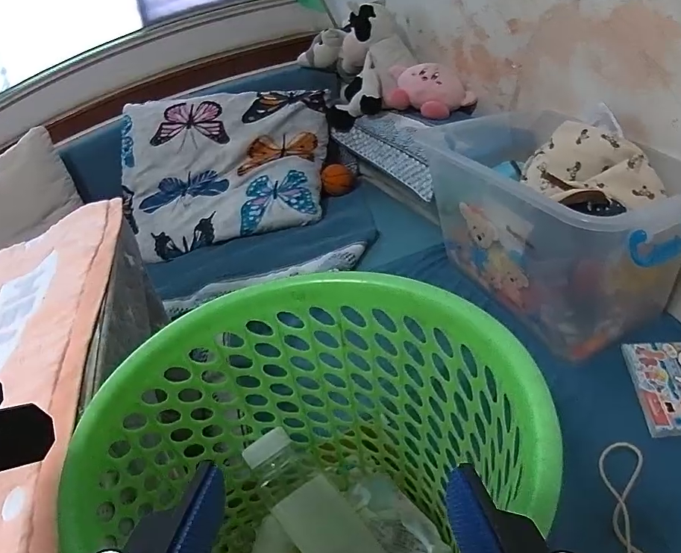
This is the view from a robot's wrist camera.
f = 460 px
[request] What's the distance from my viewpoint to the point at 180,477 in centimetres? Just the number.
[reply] 30.0
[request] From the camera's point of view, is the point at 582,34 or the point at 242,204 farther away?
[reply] point at 242,204
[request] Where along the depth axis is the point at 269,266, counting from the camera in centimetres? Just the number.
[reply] 97.9
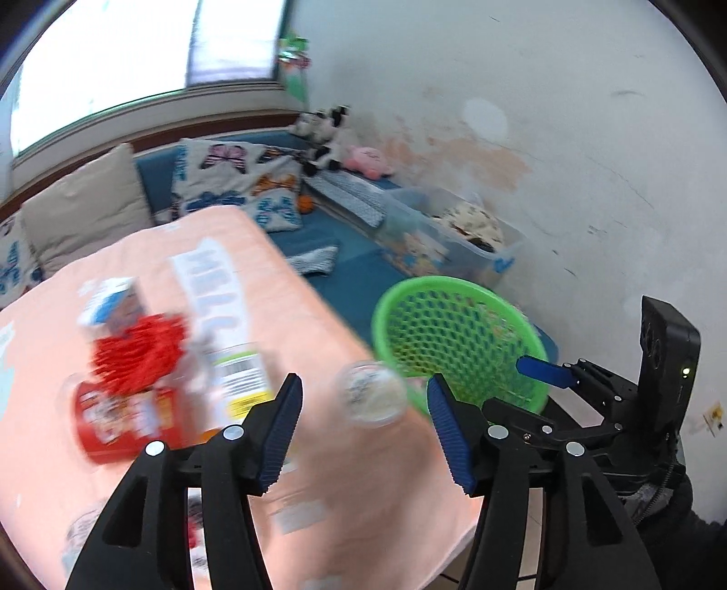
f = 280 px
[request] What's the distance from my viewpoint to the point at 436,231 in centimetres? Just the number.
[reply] 78.1
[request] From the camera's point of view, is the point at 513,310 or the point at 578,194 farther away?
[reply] point at 578,194
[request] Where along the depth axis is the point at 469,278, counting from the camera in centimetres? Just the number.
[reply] 77.5
